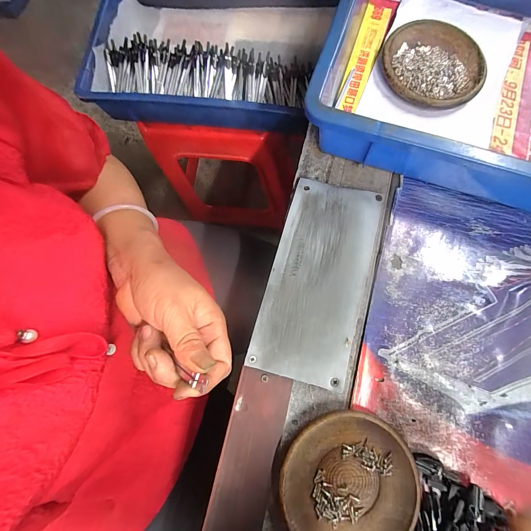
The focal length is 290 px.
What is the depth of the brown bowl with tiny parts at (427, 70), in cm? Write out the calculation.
Edge pixels: (380, 64), (486, 64)
True size: about 12.2 cm
Apparent size = 486 - 380 = 106 px
Distance = focal length * true size / apparent size = 290 * 12.2 / 106 = 33.4 cm
